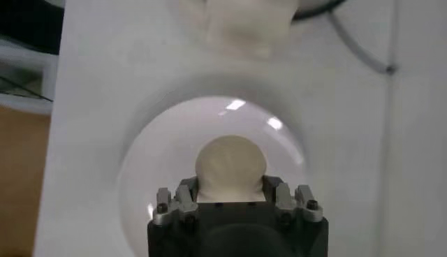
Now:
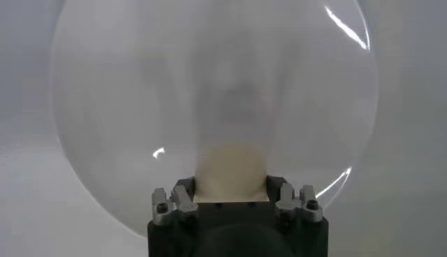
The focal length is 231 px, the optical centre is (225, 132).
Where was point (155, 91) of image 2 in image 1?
[173, 186]
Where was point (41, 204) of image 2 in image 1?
[88, 248]
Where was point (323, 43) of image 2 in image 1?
[278, 170]
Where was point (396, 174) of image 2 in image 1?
out of view
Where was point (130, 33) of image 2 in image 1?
[165, 152]
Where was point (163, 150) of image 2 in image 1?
hidden
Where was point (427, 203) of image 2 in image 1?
out of view
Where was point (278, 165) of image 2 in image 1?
hidden
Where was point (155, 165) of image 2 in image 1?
hidden
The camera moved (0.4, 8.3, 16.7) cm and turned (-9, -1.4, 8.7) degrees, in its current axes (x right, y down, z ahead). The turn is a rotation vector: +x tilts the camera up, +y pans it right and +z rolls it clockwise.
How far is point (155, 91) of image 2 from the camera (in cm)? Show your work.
In image 1: (173, 186)
Lens distortion: small
With the camera's turn undone = (173, 186) rotated by (9, 1.4, -8.7) degrees = (186, 155)
Parallax in y = 155 − 91 = 64 px
Pixels from centre = 155 − 132 = 23 px
Depth = (focal length × move down − pixels from centre × move ahead) / parallax = (231 × 8.3 − 23 × 16.7) / 64 = (1917.3 − 384.1) / 64 = 1533.2 / 64 = 24.0 cm
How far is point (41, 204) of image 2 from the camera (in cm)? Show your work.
In image 1: (88, 248)
Lens distortion: small
With the camera's turn undone = (88, 248) rotated by (9, 1.4, -8.7) degrees = (119, 221)
Parallax in x = 119 − 41 = 78 px
Pixels from centre = 119 − 225 = -106 px
Depth = (focal length × move right − pixels from centre × move ahead) / parallax = (231 × 0.4 − (-106) × 16.7) / 78 = (92.4 − (-1770.2)) / 78 = 1862.6 / 78 = 23.9 cm
